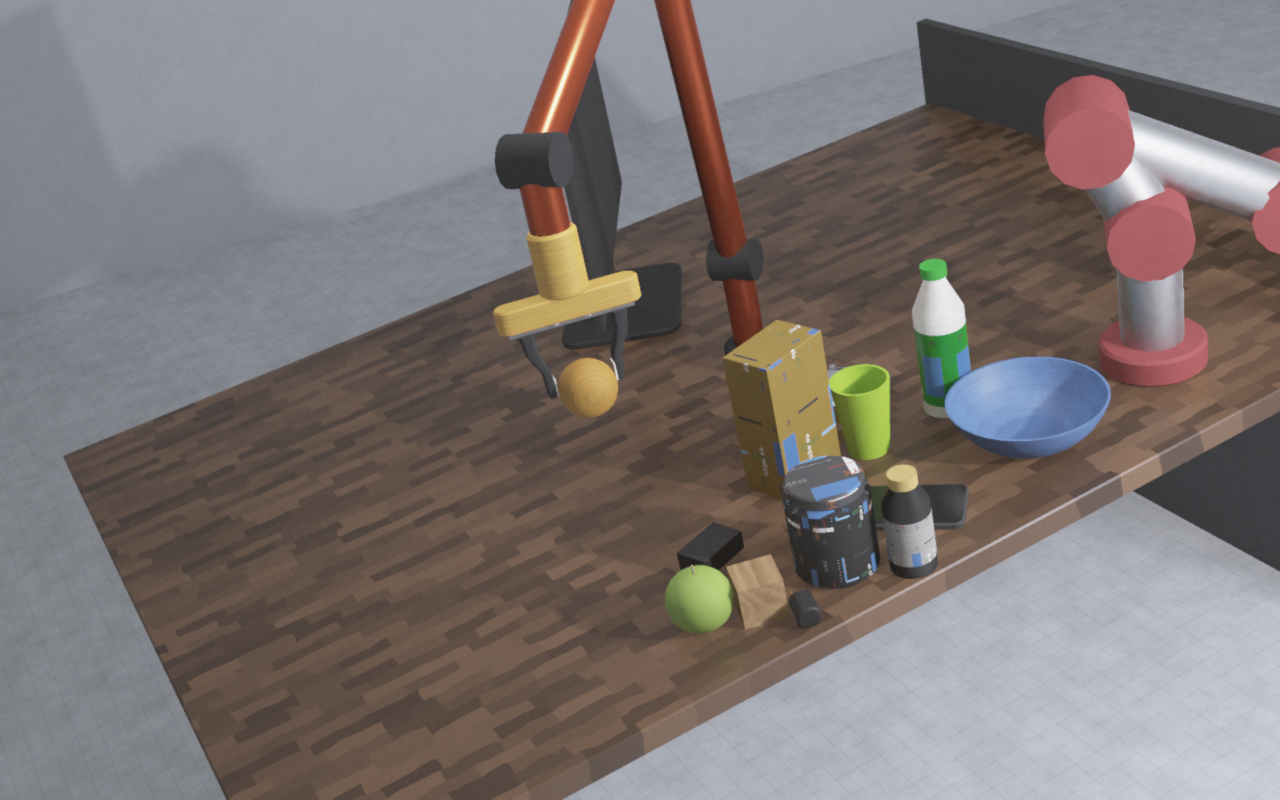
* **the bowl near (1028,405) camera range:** 1.84 m
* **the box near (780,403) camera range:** 1.72 m
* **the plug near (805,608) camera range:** 1.57 m
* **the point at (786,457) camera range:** 1.75 m
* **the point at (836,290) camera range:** 2.21 m
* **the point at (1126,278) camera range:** 1.81 m
